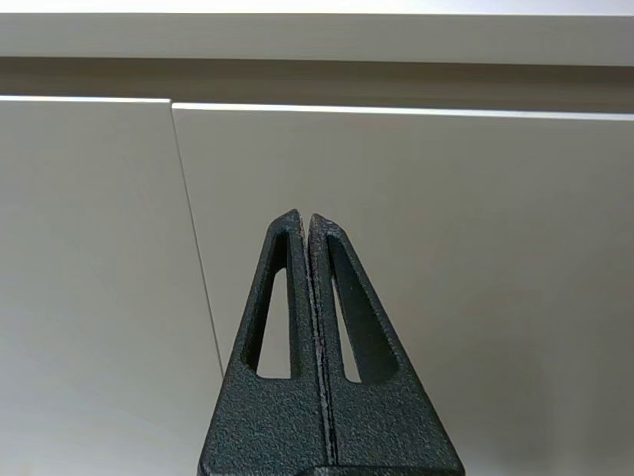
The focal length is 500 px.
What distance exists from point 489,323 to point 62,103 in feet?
1.090

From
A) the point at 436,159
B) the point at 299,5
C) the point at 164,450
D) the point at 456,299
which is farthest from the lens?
the point at 164,450

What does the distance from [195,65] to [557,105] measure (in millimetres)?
194

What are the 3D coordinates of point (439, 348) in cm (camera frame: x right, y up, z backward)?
(9.8, -9.0, -41.7)

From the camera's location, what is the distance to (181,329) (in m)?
0.418

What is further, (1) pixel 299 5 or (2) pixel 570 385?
(2) pixel 570 385

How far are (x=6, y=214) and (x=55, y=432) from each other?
1.262 ft

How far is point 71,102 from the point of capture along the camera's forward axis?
271 millimetres

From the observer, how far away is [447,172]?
0.298 meters

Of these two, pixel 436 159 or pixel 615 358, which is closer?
pixel 436 159

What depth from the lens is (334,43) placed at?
0.255 metres

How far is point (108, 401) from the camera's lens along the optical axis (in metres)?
0.520

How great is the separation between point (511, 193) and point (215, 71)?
0.607 ft

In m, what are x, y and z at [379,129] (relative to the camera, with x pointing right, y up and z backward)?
(0.033, 0.060, -0.280)

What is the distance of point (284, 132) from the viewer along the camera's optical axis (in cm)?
28.1

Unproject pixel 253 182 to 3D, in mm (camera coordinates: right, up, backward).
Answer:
(-39, 34, -305)

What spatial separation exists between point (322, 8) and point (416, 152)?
94 mm

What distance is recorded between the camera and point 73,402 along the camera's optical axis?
52.8 centimetres

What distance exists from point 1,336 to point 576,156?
0.488 meters

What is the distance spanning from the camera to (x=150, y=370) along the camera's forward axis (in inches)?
18.51

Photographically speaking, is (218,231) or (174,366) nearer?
(218,231)

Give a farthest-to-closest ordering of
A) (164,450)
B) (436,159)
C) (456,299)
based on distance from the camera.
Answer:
(164,450), (456,299), (436,159)

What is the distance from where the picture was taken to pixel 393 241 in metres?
0.336
